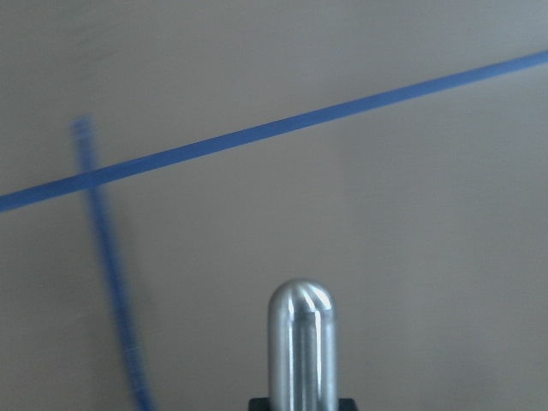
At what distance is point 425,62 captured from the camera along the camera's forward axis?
1.068ft

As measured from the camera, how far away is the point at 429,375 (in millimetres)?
302

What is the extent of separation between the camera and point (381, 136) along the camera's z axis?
313 millimetres

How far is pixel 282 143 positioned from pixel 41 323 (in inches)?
7.89

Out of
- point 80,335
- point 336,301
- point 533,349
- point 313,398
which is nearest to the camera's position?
point 313,398

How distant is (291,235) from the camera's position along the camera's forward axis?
29.1cm

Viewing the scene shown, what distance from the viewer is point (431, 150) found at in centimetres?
32.0

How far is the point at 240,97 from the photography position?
29.1 centimetres

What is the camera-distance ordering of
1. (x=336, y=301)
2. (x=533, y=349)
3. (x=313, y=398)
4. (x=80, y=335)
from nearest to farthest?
1. (x=313, y=398)
2. (x=80, y=335)
3. (x=336, y=301)
4. (x=533, y=349)

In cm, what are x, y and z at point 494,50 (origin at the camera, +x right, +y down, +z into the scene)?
(18.9, -13.5, 34.0)

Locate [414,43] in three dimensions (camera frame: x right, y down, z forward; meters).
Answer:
(0.115, -0.135, 0.325)

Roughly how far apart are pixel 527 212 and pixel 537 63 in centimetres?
13.2

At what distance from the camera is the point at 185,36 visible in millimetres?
286

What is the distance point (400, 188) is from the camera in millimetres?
312

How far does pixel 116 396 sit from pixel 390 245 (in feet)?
0.714

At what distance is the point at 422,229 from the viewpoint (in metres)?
0.313

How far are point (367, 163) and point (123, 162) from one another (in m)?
0.179

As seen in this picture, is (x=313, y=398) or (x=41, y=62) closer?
(x=313, y=398)

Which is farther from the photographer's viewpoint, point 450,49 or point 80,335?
point 450,49

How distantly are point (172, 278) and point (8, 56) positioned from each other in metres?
0.183

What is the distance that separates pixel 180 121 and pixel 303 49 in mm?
110

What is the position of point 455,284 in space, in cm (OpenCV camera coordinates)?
(14.2, 6.1, 31.4)

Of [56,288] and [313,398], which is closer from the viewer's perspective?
[313,398]
